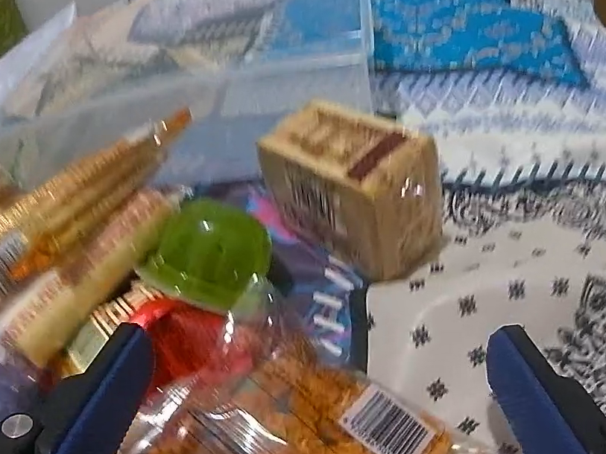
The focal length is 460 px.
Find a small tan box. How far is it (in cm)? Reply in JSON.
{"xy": [353, 179], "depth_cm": 16.2}
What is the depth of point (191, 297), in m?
0.159
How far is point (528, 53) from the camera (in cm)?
30.1
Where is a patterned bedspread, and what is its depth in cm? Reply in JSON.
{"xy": [598, 219], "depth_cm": 18.3}
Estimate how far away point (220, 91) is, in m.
0.208
